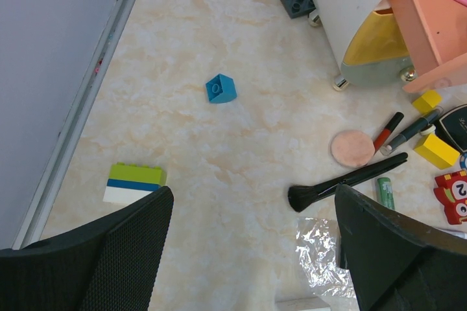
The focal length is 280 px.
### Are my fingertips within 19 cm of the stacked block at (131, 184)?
no

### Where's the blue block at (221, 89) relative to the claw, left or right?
Hmm, left.

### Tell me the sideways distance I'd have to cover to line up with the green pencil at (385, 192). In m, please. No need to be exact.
My estimate is 0.18 m right.

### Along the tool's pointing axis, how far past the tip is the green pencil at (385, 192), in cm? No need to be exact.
13 cm or so.

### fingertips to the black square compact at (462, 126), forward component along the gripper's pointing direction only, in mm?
About 220 mm along the axis.

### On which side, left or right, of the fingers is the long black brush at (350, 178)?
I'm going with right.

